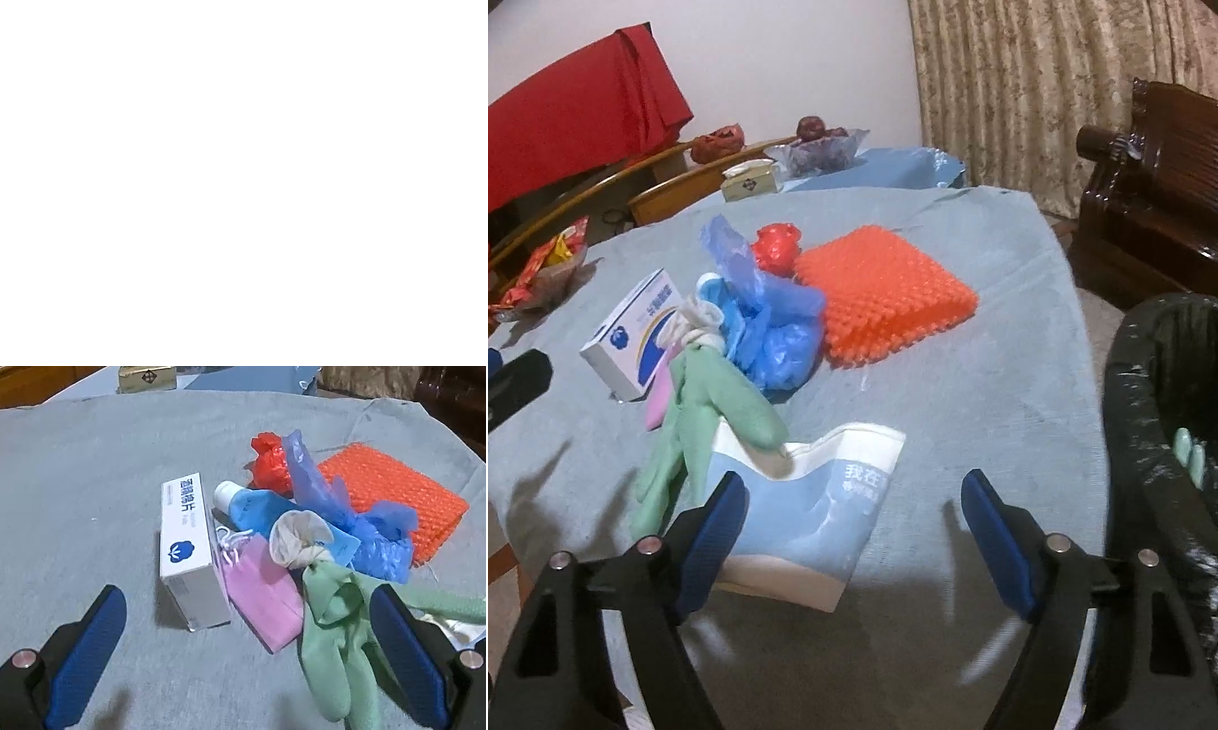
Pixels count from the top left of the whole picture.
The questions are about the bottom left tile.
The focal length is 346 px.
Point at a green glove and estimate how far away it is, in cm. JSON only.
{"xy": [335, 636], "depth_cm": 19.5}
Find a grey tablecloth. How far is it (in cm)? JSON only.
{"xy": [22, 525], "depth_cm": 30.7}
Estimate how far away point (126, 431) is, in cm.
48.5
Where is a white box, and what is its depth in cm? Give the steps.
Location: (187, 541)
Endpoints: (159, 560), (212, 548)
Size in pixels = sqrt((212 - 159)^2 + (560 - 548)^2) = 54 px
True size: about 3.2 cm
Depth = focal length * true size / size in pixels = 346 * 3.2 / 54 = 20.5 cm
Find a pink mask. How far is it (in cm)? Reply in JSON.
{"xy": [265, 598], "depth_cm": 21.8}
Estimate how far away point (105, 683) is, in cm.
17.7
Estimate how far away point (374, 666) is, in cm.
17.6
